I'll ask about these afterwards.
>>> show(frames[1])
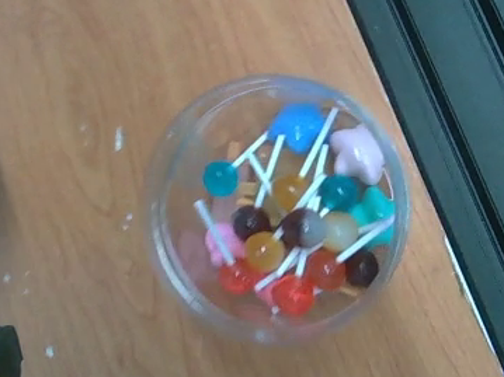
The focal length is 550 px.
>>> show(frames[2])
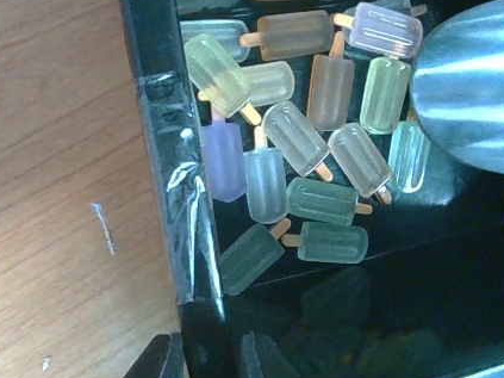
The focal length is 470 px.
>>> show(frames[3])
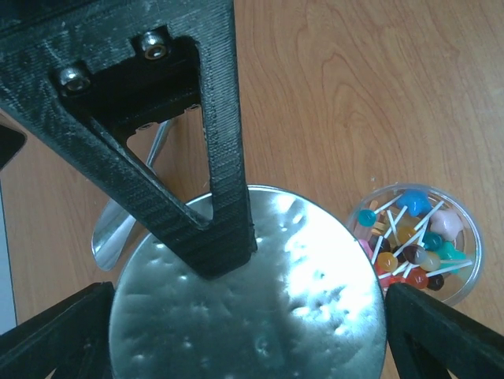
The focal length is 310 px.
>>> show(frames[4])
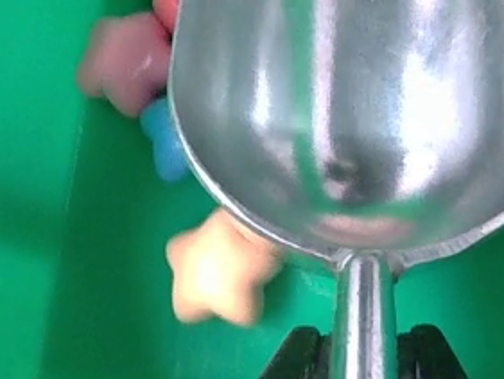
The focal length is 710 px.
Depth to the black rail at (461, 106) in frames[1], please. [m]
It's 0.206 m away.
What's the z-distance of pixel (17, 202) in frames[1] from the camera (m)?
About 0.267 m.
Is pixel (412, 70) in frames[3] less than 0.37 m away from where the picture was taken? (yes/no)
yes
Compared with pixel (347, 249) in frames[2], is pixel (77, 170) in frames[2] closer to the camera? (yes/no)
yes
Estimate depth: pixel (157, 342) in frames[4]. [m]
Maybe 0.149 m.
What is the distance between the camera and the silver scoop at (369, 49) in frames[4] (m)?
0.121 m or so.
